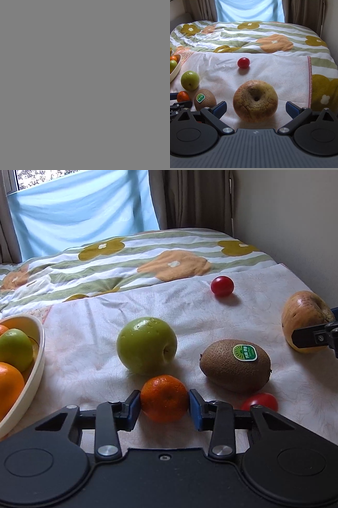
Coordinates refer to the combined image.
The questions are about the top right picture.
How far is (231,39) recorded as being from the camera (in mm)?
765

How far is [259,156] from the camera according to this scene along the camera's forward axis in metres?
0.04

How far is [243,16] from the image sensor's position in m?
1.24

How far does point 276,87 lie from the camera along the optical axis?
0.21 meters

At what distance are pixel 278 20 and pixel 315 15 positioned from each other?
0.59m

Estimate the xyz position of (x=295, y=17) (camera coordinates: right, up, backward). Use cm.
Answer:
(55.3, 87.2, -96.8)

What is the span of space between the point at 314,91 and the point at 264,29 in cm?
75.0

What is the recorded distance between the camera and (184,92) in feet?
0.63

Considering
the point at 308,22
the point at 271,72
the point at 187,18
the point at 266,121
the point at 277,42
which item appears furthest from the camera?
the point at 187,18

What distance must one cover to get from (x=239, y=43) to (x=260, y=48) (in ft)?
0.68

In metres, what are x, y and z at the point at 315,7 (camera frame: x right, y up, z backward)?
(0.775, 0.948, -0.716)

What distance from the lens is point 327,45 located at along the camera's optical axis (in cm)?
77.1

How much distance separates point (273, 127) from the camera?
0.15 metres

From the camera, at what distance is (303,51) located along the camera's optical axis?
0.57 m

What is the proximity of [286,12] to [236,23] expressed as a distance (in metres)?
0.69

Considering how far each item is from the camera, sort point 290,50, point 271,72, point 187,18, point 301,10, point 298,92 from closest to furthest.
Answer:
point 298,92 < point 271,72 < point 290,50 < point 301,10 < point 187,18

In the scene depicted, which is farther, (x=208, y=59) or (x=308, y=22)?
(x=308, y=22)

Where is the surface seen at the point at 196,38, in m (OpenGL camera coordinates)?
(-0.710, 0.545, -0.932)

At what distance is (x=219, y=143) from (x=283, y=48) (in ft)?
2.22

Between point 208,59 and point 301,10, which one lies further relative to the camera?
point 301,10

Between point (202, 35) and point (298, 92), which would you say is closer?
point (298, 92)

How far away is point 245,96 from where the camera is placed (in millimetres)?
137

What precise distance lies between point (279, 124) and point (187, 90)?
0.808 ft
